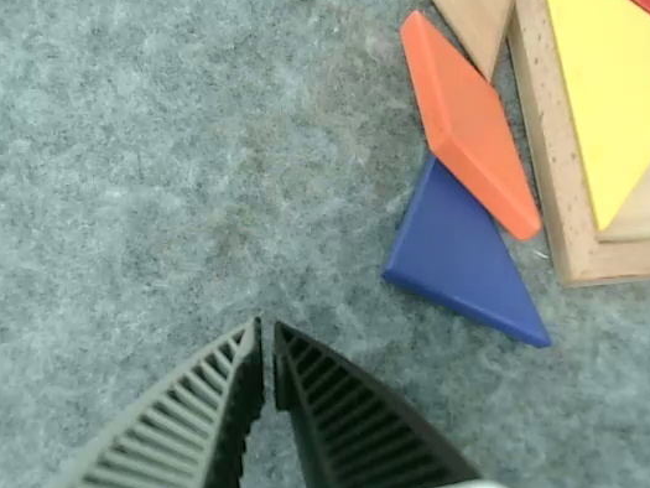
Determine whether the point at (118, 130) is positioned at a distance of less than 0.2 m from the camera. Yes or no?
yes
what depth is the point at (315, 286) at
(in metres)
0.146 m
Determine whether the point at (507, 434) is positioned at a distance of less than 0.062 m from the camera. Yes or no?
no
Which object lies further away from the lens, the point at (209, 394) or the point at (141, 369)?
the point at (141, 369)
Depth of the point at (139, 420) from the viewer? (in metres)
0.093 m
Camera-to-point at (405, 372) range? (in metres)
0.143 m
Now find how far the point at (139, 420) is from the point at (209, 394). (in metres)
0.013 m
